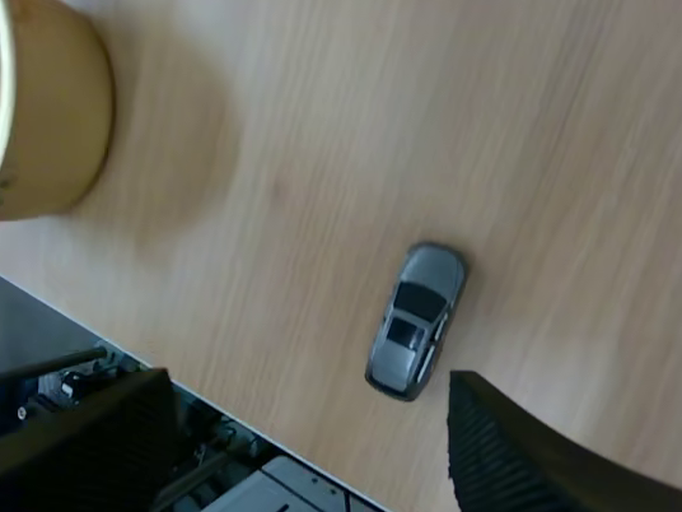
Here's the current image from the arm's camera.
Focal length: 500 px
What's the z-distance of the spot at (431, 24) from the camera in centimeters? Tell me briefly.
Somewhere near 20.6 cm.

does the spot at (90, 292) sit closer to the lens than the spot at (242, 94) does
(Y/N)
N.

Quick sanity check: the spot at (440, 291) more than 12 cm out from the camera? (Y/N)
Y.

Guess how far the spot at (334, 310) is from the lens. Answer in centimeters. Tell me briefly.
Depth: 23.5 cm.

From this vantage point, how far off is the spot at (199, 234) in centimeters? Tell me briefly.
The spot at (199, 234) sits about 26.9 cm away.

I'm checking: the spot at (192, 84) further than 12 cm from the camera? (Y/N)
Y.

